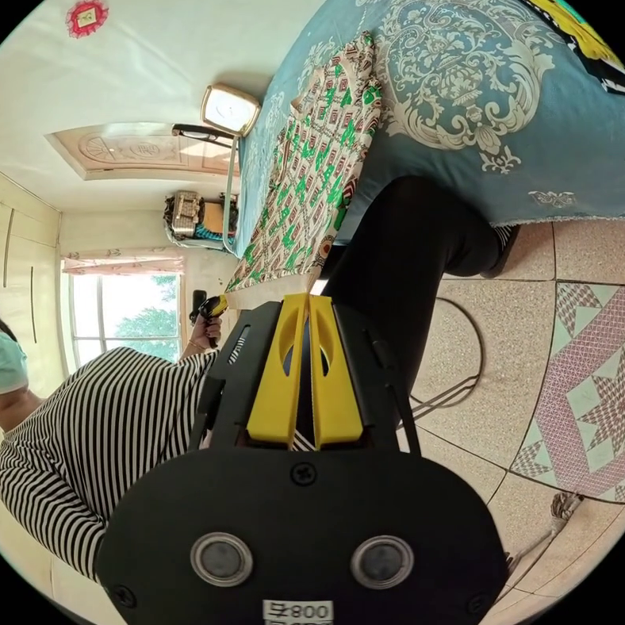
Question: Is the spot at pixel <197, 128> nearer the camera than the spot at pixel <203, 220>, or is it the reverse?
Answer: The spot at pixel <197, 128>

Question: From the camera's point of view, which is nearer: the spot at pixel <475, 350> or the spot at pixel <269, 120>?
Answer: The spot at pixel <475, 350>

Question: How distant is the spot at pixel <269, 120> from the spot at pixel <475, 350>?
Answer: ~5.2 ft

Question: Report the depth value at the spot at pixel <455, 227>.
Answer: ~1.0 ft

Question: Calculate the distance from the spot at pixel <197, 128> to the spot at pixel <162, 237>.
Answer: ~8.2 ft

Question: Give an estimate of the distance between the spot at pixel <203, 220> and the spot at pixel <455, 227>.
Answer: ~11.3 ft

